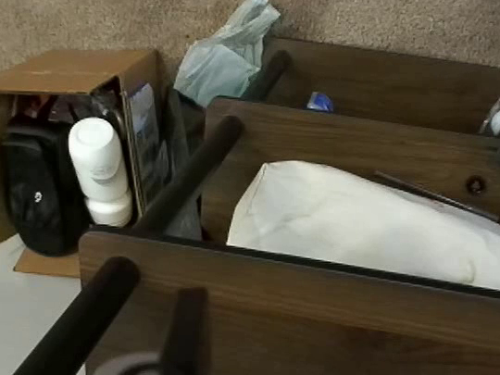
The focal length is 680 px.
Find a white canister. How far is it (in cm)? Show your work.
Pixel: (95, 151)
Opposite edges: (88, 117), (106, 201)
Size in the image = sqrt((106 - 88)^2 + (201 - 117)^2) = 86 px
Physical size ≈ 13.1 cm
Depth = focal length * physical size / size in the image = 680 * 13.1 / 86 = 103.6 cm
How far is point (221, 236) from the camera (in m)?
0.828
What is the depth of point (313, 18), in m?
1.074
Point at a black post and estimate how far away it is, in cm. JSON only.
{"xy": [55, 362], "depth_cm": 40.0}
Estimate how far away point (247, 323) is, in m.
0.499
